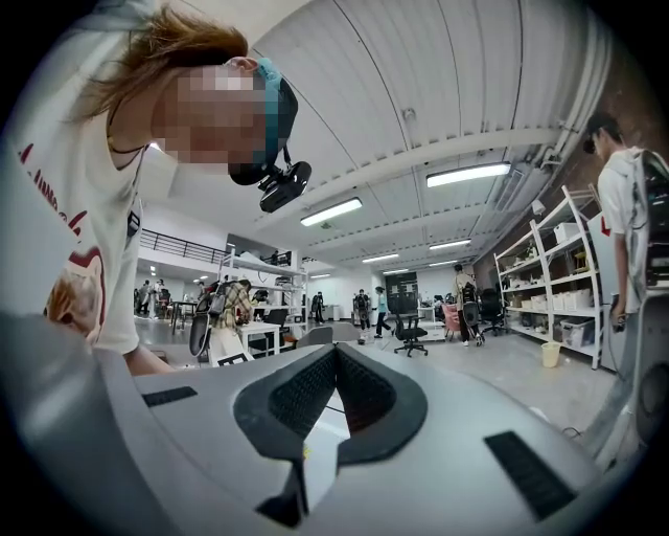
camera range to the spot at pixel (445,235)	14 feet.
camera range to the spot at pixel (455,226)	13 feet.
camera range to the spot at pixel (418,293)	16 feet.
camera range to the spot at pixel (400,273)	18 feet.
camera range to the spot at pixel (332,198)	9 feet.
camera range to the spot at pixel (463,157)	6 feet.
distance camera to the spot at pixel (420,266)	17 feet.
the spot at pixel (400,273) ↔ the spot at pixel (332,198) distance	12 feet.
